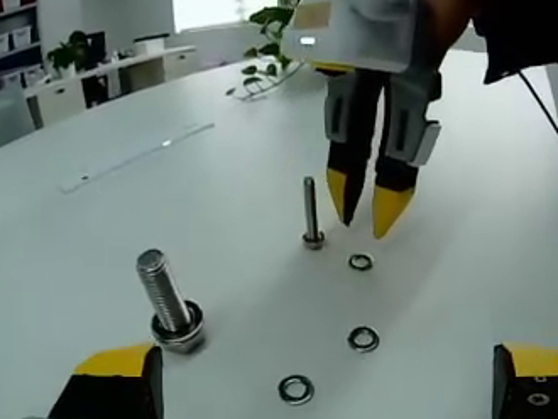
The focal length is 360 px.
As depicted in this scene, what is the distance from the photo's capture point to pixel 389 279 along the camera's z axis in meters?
0.252

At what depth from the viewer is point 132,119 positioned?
30.54 inches

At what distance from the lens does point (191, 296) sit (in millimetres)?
258

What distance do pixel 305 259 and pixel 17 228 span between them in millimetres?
374

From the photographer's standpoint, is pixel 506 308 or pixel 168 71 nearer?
pixel 506 308

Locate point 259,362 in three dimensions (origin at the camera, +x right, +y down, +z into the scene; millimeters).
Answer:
(-13, 92, 203)

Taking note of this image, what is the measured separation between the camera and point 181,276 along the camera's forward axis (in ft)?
0.920

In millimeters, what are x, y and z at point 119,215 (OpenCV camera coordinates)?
(-182, 8, 378)

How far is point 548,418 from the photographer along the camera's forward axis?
5.5 cm

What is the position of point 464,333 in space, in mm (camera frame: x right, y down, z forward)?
(116, 81, 197)

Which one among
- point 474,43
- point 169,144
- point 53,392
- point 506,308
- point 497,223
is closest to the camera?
point 53,392

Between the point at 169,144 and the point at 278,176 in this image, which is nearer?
the point at 278,176

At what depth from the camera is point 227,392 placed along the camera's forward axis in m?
0.185

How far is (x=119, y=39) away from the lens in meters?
5.012

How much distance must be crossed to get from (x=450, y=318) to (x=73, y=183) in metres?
0.516

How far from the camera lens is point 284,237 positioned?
0.314m

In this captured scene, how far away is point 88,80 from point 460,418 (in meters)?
3.453

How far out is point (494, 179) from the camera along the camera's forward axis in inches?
14.34

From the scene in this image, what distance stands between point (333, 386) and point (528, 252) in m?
0.204

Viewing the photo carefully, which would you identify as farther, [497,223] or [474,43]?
[474,43]

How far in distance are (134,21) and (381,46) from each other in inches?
220.91

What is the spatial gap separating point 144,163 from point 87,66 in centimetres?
310.9

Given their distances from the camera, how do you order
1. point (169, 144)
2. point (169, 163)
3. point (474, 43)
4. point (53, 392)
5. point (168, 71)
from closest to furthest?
1. point (53, 392)
2. point (169, 163)
3. point (169, 144)
4. point (474, 43)
5. point (168, 71)
